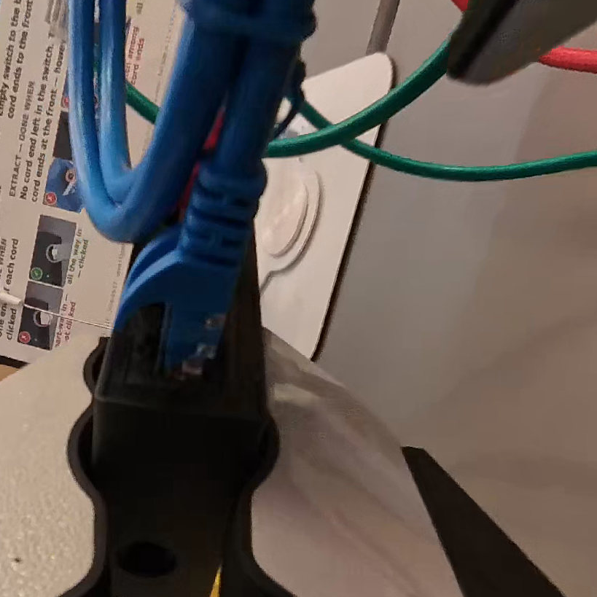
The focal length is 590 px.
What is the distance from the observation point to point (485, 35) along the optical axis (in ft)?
0.229

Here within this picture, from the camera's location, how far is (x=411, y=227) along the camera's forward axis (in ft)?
1.249

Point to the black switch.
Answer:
[175, 494]

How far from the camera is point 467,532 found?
82 mm

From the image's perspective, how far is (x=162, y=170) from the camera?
0.070 meters

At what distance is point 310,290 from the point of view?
0.448 meters

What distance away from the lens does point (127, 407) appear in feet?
0.254

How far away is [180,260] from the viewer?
73mm

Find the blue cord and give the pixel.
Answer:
(213,237)
